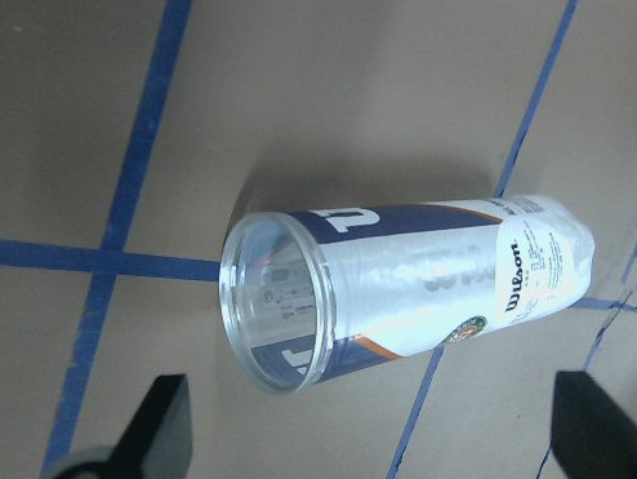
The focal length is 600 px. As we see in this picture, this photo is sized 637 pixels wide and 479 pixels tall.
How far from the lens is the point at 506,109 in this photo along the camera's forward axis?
360mm

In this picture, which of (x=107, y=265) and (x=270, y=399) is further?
(x=270, y=399)

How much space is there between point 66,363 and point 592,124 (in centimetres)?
37.1

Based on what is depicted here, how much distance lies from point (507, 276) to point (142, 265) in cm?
16.8

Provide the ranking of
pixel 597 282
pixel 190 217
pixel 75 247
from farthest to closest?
pixel 597 282 → pixel 190 217 → pixel 75 247

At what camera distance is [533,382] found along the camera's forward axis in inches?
20.11

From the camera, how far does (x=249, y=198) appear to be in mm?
271

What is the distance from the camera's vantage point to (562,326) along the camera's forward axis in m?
0.509

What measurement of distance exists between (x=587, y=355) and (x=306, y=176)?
402mm

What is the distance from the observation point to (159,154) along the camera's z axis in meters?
0.238

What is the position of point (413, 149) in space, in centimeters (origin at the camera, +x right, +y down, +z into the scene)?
(5.1, -4.9, 32.3)

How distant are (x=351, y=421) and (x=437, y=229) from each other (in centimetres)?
15.8

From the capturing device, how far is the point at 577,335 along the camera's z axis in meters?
0.532

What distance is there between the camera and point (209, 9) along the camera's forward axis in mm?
230

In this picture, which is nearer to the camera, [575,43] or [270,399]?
[270,399]

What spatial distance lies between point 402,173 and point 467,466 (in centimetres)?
28.7

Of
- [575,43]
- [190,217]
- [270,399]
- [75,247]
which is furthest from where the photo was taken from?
[575,43]

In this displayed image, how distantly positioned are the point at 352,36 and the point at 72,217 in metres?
0.145

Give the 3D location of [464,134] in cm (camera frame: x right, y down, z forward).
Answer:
(8.4, -6.0, 34.5)

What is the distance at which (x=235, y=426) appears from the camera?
314mm

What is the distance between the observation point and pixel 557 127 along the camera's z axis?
400 millimetres

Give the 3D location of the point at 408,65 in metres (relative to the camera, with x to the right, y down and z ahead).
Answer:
(0.045, -0.087, 0.300)

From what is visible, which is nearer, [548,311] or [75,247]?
[75,247]
